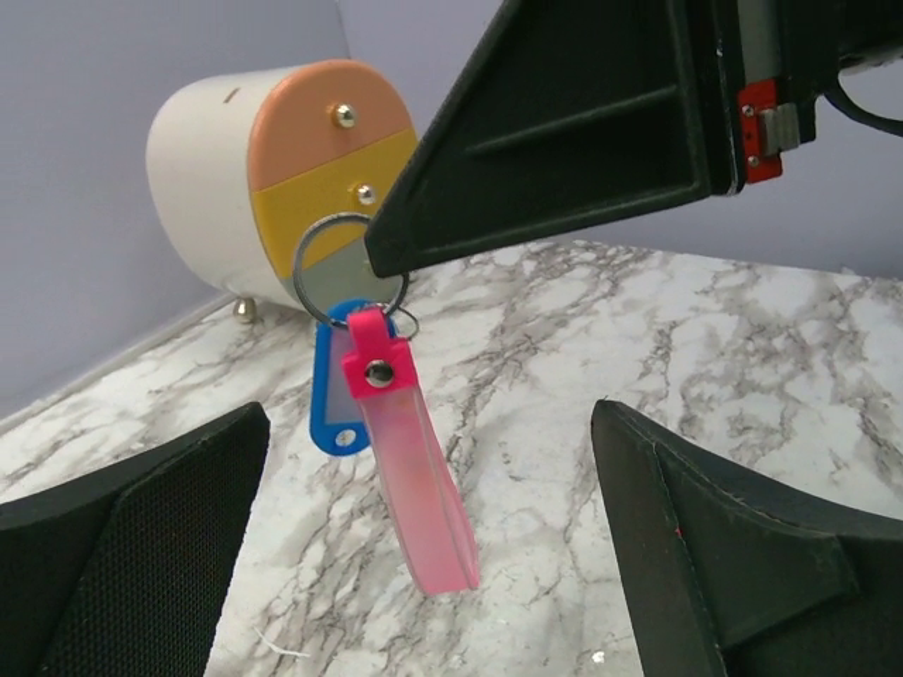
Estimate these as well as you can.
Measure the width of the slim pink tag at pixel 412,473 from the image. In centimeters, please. Around 1.8 centimeters, I'd say.
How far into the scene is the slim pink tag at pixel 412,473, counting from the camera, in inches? 6.3 inches from the camera.
